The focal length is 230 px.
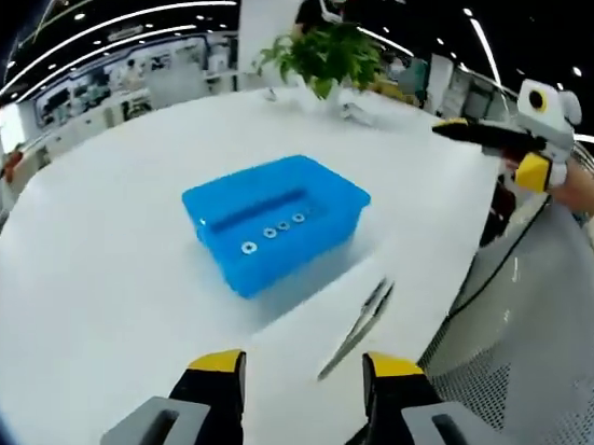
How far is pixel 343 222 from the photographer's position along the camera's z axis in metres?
0.226

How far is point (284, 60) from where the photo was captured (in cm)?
57.4

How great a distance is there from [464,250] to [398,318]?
0.572 ft

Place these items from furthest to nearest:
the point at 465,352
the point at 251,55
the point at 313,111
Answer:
the point at 251,55 > the point at 313,111 > the point at 465,352

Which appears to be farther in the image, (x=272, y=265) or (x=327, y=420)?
(x=272, y=265)

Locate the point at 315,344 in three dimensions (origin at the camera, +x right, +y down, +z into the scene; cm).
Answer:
(1.4, 9.8, 16.4)

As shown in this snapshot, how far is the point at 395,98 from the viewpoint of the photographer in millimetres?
1466

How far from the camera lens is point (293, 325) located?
0.175 metres

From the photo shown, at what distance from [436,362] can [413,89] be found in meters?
1.819

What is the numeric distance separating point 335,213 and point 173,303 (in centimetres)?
17.4

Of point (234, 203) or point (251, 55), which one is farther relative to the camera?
point (251, 55)

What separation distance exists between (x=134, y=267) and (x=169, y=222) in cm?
7.7

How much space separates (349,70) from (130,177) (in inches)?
24.32

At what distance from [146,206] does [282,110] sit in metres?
0.565

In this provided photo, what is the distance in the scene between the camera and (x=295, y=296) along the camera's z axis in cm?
19.7

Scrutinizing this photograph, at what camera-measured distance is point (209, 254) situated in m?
0.226

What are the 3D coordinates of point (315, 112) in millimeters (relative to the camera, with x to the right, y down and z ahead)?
(57, -369, 695)

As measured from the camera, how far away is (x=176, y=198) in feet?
0.970

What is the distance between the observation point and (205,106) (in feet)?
2.474

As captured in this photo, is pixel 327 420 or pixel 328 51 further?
pixel 328 51

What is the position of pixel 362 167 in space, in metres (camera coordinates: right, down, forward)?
(0.122, -0.105, 0.405)

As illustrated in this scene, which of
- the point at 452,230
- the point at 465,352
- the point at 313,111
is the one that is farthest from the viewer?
the point at 313,111

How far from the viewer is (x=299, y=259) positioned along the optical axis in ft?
0.697
